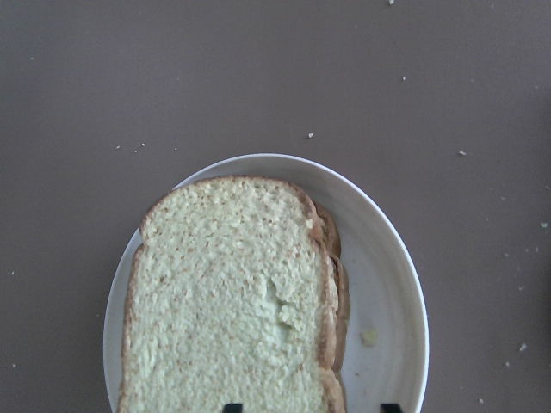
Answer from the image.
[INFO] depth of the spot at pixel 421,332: 192 mm
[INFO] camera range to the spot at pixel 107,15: 398 mm
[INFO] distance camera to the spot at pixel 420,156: 228 mm
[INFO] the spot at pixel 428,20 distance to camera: 246 mm
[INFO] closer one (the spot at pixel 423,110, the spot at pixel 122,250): The spot at pixel 423,110
